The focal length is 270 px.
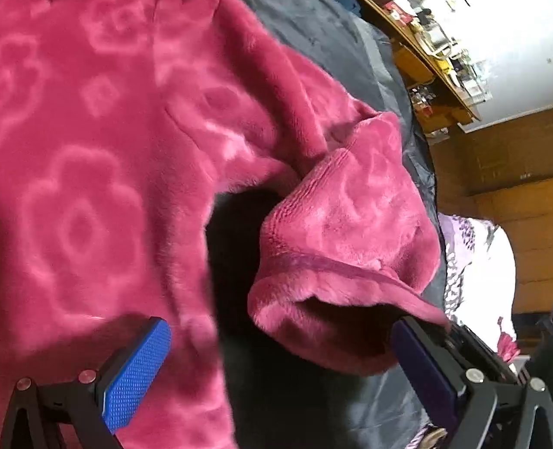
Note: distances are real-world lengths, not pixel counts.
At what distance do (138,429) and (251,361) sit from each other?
74 millimetres

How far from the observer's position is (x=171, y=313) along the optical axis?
11.1cm

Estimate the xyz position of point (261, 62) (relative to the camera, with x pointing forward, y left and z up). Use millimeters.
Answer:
(136, 9, 95)

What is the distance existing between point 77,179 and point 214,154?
0.069 metres

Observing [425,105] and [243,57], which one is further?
[425,105]

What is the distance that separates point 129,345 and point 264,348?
81 mm

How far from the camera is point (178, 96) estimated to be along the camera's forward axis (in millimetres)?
124

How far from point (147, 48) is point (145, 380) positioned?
17.3 centimetres

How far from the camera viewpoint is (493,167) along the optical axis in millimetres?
2588

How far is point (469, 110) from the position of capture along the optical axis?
1534 mm

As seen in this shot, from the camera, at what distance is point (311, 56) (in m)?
0.232

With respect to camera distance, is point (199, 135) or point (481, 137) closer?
point (199, 135)

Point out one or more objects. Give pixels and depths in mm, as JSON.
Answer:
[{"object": "pink fleece garment", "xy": [68, 163], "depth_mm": 95}, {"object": "sleeve", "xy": [350, 229], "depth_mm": 161}]

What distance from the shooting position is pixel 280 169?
0.152 metres

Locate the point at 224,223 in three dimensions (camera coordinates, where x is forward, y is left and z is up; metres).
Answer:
(0.138, 0.027, 0.001)

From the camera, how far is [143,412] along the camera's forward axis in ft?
0.301

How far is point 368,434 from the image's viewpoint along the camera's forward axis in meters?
0.178

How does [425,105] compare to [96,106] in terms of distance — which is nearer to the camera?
[96,106]
